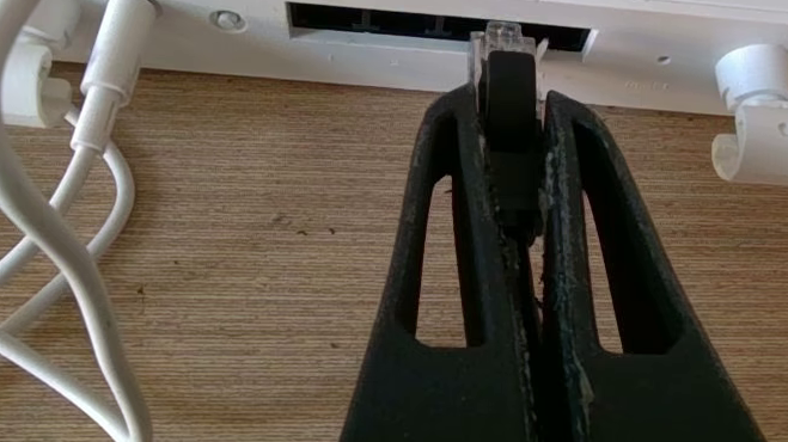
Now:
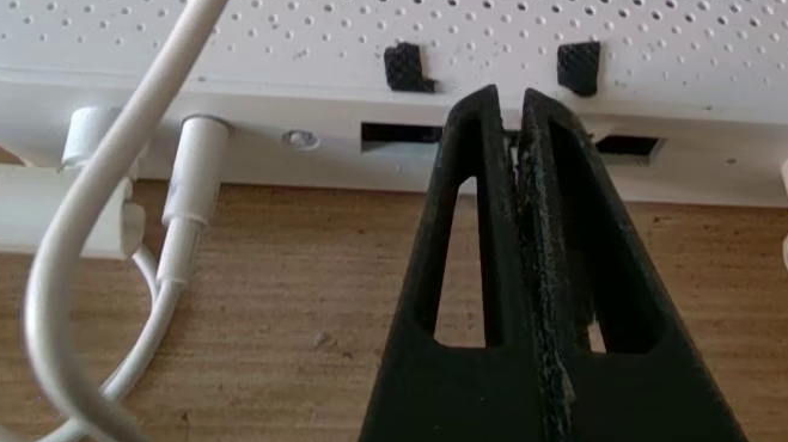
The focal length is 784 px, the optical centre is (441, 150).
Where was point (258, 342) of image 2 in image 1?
[213, 220]
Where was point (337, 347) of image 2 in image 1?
[292, 225]
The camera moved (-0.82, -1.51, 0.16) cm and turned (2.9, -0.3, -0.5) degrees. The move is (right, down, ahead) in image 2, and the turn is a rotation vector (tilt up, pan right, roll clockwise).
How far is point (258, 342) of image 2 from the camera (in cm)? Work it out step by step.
Same point in image 1: (213, 220)
Lens distortion: small
With the camera's turn undone = (213, 220) rotated by (-2.9, 0.3, 0.5) degrees = (215, 258)
Parallax in y = 258 - 342 = -84 px
Pixels from centre = 258 - 150 = 108 px
Depth = (focal length * move down - pixels from centre * move ahead) / parallax = (784 * (-1.51) - 108 * 0.16) / (-84) = (-1183.84 - 17.28) / (-84) = -1201.12 / (-84) = 14.3 cm
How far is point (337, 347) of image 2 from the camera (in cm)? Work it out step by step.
Same point in image 1: (292, 225)
Lens distortion: small
With the camera's turn undone = (292, 225) rotated by (-2.9, 0.3, 0.5) degrees = (295, 264)
Parallax in y = 264 - 347 = -83 px
Pixels from centre = 264 - 150 = 114 px
Depth = (focal length * move down - pixels from centre * move ahead) / parallax = (784 * (-1.51) - 114 * 0.16) / (-83) = (-1183.84 - 18.24) / (-83) = -1202.08 / (-83) = 14.5 cm
